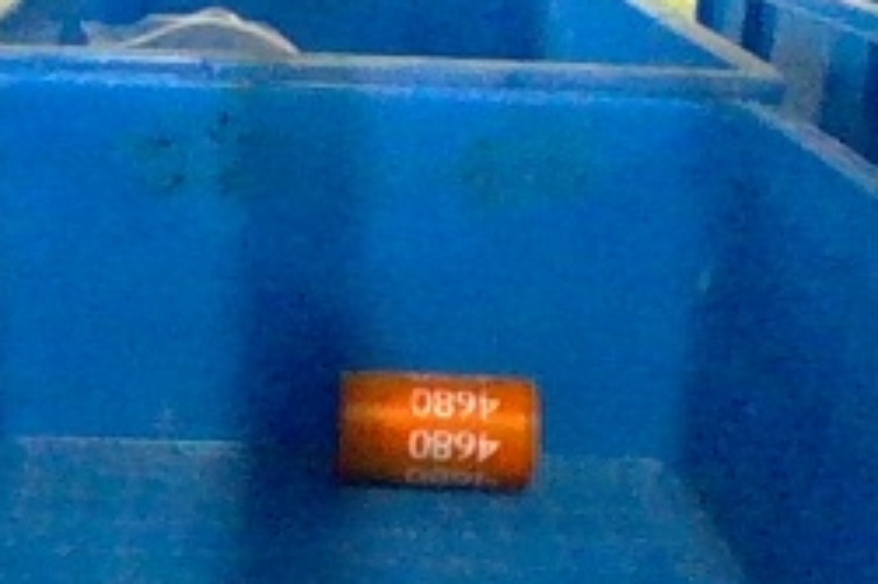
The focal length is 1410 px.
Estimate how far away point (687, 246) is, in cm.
56.2
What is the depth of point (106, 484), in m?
0.56
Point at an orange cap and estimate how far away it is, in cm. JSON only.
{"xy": [414, 428], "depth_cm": 54.8}
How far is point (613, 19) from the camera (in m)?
0.79
